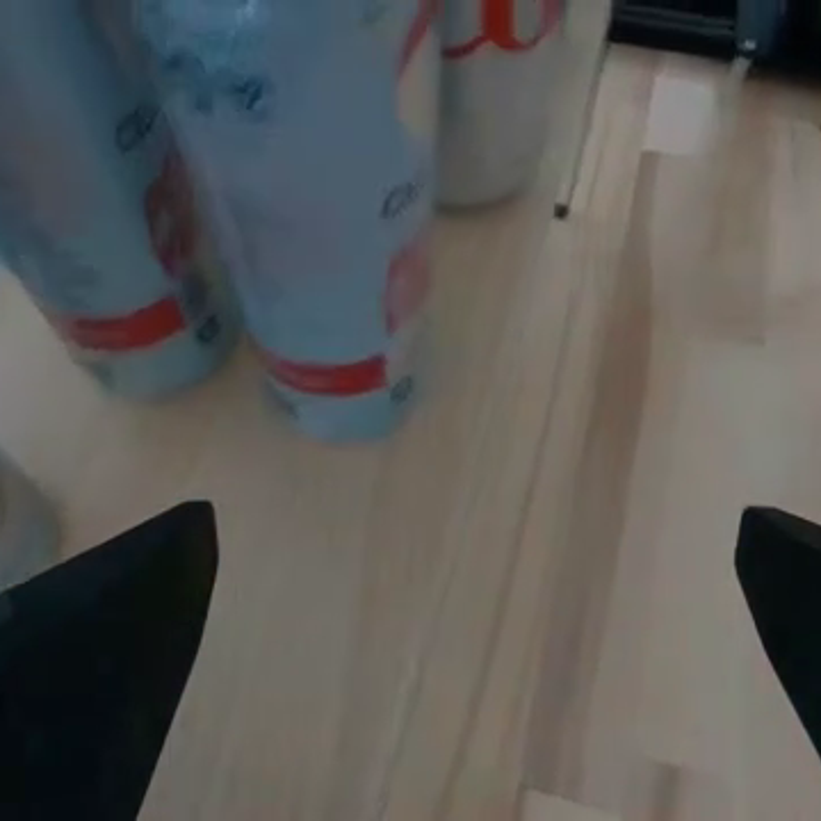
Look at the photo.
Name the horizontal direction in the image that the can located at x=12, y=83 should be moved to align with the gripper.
Right
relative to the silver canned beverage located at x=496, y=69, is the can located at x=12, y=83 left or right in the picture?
Left
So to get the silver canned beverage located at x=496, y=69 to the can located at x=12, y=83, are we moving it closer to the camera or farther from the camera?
Closer
